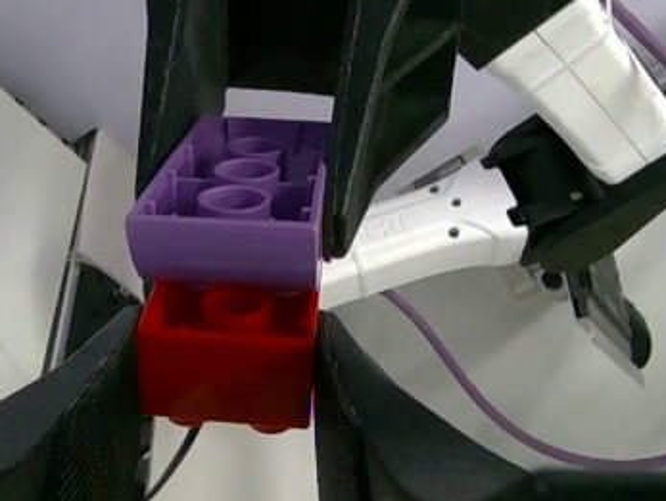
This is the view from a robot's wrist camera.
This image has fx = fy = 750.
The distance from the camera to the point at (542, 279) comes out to 90.6 cm.
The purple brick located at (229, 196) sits 14.1 cm from the camera.
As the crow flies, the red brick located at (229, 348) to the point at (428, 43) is 9.8 cm.
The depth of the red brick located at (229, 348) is 12.9 cm.
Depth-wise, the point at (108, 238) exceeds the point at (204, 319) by 54.1 cm.
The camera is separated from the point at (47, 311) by 56.4 cm.
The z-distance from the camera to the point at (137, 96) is 72.2 cm.
